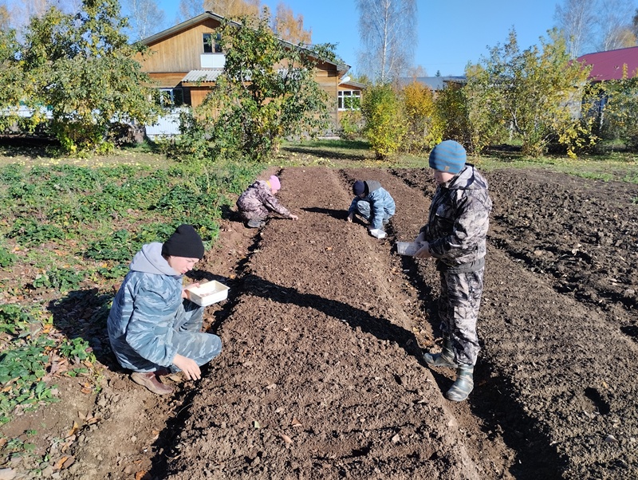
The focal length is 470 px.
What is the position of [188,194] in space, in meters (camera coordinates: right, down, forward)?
(-2.30, -0.79, 8.28)

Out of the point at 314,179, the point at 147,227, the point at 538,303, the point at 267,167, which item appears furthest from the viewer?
the point at 267,167

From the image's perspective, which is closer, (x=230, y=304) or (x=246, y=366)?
(x=246, y=366)

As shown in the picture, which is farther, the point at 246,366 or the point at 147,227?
the point at 147,227

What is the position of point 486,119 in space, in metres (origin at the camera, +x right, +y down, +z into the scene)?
(6.50, -4.70, 18.30)

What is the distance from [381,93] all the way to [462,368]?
1458 cm

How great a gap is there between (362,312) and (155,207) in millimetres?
4782

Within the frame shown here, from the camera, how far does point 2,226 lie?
6.42m

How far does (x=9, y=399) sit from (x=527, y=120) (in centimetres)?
1864

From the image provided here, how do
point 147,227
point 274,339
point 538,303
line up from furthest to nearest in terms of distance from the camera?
1. point 147,227
2. point 538,303
3. point 274,339

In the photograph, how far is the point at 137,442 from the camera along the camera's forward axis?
9.94ft

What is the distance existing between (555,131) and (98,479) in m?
19.2

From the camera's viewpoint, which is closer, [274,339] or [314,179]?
[274,339]

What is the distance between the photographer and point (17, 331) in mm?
3764

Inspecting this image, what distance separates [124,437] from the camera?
304 centimetres

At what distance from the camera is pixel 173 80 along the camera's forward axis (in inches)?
1037

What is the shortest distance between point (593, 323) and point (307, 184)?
305 inches

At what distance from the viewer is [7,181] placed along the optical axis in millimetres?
9023

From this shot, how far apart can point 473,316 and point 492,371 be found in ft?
2.16

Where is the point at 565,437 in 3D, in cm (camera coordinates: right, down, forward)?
(157, 126, 300)

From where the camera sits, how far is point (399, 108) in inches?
677

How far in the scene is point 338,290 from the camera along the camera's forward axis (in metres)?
5.09

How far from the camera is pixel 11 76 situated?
14.3 meters
